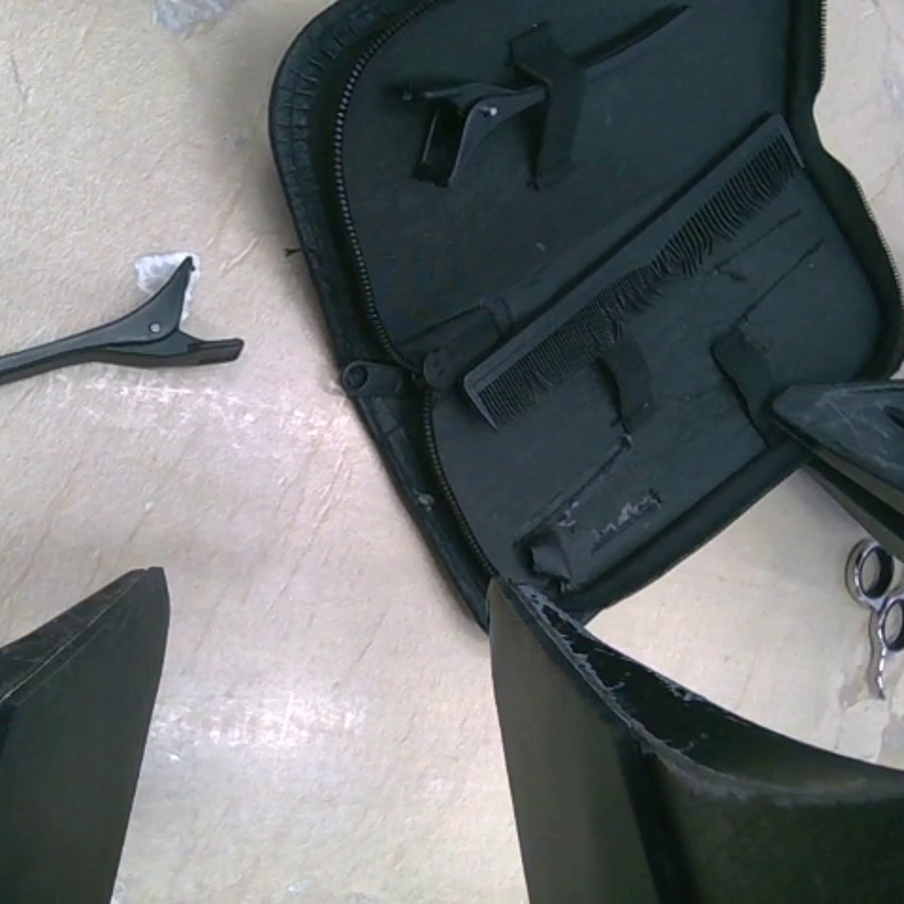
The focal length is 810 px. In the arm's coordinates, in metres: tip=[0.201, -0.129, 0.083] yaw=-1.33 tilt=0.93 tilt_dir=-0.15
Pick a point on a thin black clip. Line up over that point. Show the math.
Thin black clip: at (142, 339)
Going straight down, the gripper lands at: (208, 548)
Gap right in the picture: about -0.021 m
Gap up in the picture: about 0.052 m
Picture right, in the arm's axes = (cos(yaw), sin(yaw)) = (cos(-1.33), sin(-1.33)) = (0.238, -0.971)
Picture up, in the arm's axes = (-sin(yaw), cos(yaw)) = (0.971, 0.238)
Move = gap right * picture right + gap up * picture up = -0.021 * (0.238, -0.971) + 0.052 * (0.971, 0.238) = (0.045, 0.033) m
New position = tip + move = (0.201, -0.129) + (0.045, 0.033) = (0.246, -0.096) m
Length of the move = sqrt(0.045^2 + 0.033^2) = 0.056 m
Lined up to begin with (within 0.02 m)? 0.056 >= 0.02, so no
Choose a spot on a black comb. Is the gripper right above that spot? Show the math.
Black comb: at (575, 330)
Going straight down, the gripper lands at: (208, 548)
Gap right in the picture: about 0.113 m
Gap up in the picture: about 0.064 m
Picture right, in the arm's axes = (cos(yaw), sin(yaw)) = (cos(-1.33), sin(-1.33)) = (0.238, -0.971)
Picture up, in the arm's axes = (-sin(yaw), cos(yaw)) = (0.971, 0.238)
Move = gap right * picture right + gap up * picture up = 0.113 * (0.238, -0.971) + 0.064 * (0.971, 0.238) = (0.089, -0.094) m
New position = tip + move = (0.201, -0.129) + (0.089, -0.094) = (0.290, -0.223) m
Length of the move = sqrt(0.089^2 + (-0.094)^2) = 0.129 m
Lined up (within 0.02 m)? 0.129 >= 0.02, so no
